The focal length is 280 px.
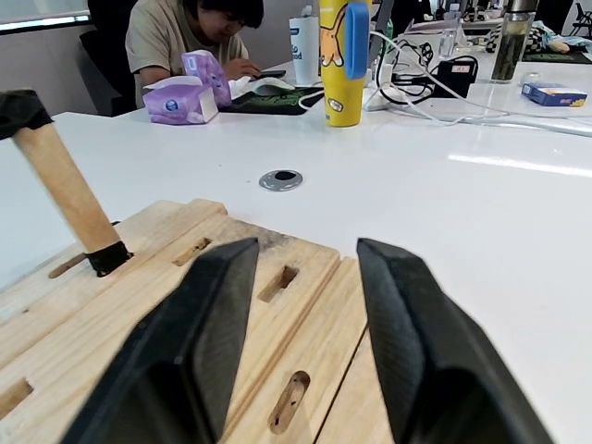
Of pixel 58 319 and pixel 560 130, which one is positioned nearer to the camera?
pixel 58 319

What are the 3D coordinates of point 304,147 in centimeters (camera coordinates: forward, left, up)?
(46.0, -0.9, 14.6)

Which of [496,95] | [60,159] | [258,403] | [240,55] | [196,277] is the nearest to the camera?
[196,277]

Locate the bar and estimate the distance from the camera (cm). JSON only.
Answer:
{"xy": [63, 179], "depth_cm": 18.5}

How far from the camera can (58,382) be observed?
5.91 inches

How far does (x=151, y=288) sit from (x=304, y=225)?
15.1 centimetres

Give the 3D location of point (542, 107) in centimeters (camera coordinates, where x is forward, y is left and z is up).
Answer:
(53.4, -46.7, 24.8)

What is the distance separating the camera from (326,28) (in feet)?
1.480

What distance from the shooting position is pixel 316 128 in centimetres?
53.6

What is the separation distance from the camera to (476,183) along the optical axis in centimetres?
33.1

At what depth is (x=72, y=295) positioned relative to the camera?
200 mm

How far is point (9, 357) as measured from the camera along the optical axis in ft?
0.536

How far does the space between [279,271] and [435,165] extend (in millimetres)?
287

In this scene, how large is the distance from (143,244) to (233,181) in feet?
0.544

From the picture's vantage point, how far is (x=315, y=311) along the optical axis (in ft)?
0.587

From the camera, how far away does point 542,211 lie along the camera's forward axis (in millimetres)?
279

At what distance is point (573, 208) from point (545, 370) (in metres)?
0.206

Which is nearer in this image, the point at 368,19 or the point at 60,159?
the point at 60,159
